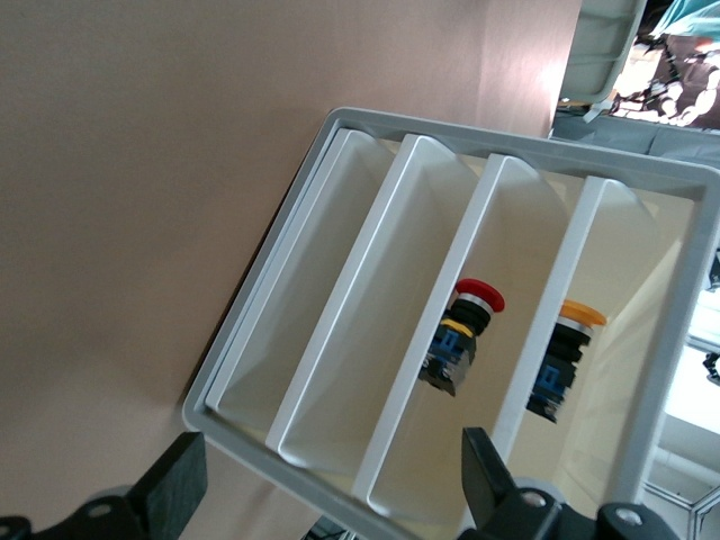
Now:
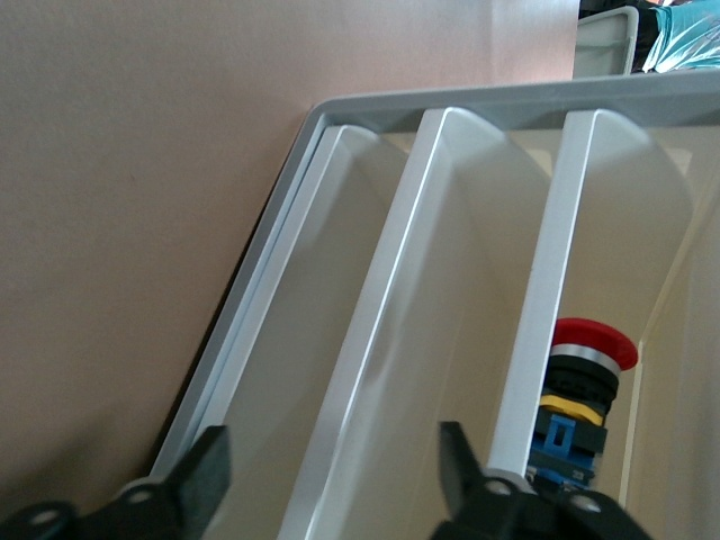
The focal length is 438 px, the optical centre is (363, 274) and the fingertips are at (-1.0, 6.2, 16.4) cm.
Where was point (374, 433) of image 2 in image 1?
[349, 335]
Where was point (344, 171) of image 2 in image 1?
[349, 161]
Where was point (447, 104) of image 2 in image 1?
[421, 131]
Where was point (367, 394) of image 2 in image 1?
[348, 311]
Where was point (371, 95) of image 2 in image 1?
[373, 111]
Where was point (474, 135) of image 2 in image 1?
[436, 153]
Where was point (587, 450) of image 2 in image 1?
[461, 348]
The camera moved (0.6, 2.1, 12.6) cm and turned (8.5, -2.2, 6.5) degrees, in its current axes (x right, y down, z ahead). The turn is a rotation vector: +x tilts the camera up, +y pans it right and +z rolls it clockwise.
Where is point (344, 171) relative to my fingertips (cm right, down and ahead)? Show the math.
In image 1: (349, 161)
Lens distortion: small
Corrected for the turn = (349, 161) rotated by (-8.5, 2.2, -6.5) degrees = (357, 229)
Parallax in y = 229 - 171 = 58 px
Pixels from centre = 229 - 274 = -45 px
Depth = (focal length · move down - pixels from centre · move ahead) / parallax = (438 · 2.1 - (-45) · 12.6) / 58 = (919.8 - (-567)) / 58 = 1486.8 / 58 = 25.6 cm
Right of the camera = (x - centre x) · depth / focal length = (344 - 363) · 25.6 / 438 = -1.1 cm
Down from the camera = (y - centre y) · depth / focal length = (171 - 274) · 25.6 / 438 = -6.0 cm
Offset = (right, down, depth) - fingertips = (-1.1, -6.0, 25.6) - (-1.0, 6.2, 16.4) = (-0.1, -12.2, 9.2) cm
Would closing now pinch that exact spot? no
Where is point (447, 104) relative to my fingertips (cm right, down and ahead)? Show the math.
In image 1: (421, 131)
Lens distortion: small
Corrected for the turn = (421, 131) rotated by (-8.5, 2.2, -6.5) degrees = (423, 193)
Parallax in y = 193 - 104 = 89 px
Pixels from centre = 193 - 274 = -81 px
Depth = (focal length · move down - pixels from centre · move ahead) / parallax = (438 · 2.1 - (-81) · 12.6) / 89 = (919.8 - (-1020.6)) / 89 = 1940.4 / 89 = 21.8 cm
Right of the camera = (x - centre x) · depth / focal length = (447 - 363) · 21.8 / 438 = 4.2 cm
Down from the camera = (y - centre y) · depth / focal length = (104 - 274) · 21.8 / 438 = -8.5 cm
Offset = (right, down, depth) - fingertips = (4.2, -8.5, 21.8) - (-1.0, 6.2, 16.4) = (5.2, -14.7, 5.4) cm
Would closing now pinch that exact spot? no
